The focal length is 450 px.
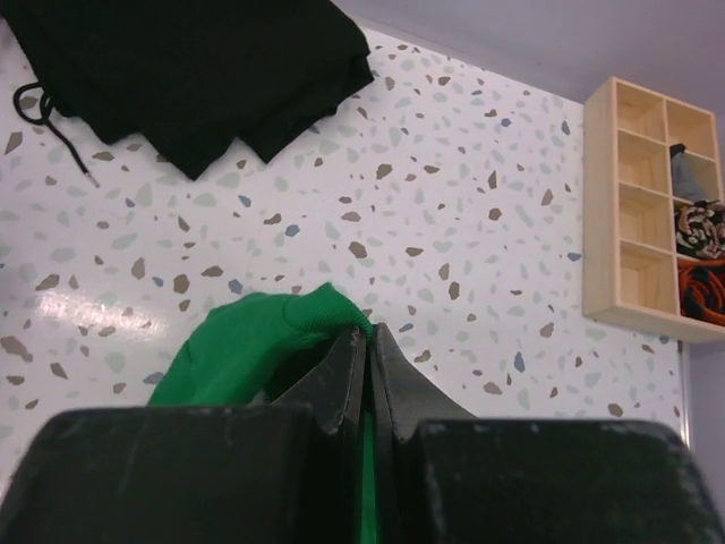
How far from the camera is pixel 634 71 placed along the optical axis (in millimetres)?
572

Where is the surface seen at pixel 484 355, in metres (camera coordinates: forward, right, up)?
(0.470, 0.119, -0.081)

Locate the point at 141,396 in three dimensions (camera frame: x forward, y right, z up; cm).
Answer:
(38.4, -20.0, -10.2)

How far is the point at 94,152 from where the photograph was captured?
17.15 inches

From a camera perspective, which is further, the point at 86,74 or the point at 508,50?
the point at 508,50

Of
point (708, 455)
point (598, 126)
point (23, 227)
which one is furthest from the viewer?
point (598, 126)

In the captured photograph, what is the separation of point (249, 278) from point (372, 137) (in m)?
0.218

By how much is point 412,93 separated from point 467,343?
0.312 meters

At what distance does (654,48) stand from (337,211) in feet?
1.435

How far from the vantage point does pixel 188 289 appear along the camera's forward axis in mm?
419

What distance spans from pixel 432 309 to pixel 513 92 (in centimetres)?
32.9

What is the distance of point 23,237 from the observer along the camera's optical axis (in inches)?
15.68

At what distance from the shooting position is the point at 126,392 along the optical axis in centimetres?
38.2

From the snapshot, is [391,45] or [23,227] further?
[391,45]

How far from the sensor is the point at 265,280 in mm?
439

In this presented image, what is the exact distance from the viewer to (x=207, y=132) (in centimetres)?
42.7

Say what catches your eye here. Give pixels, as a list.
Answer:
- green t-shirt (255, 341)

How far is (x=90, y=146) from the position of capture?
43.6cm
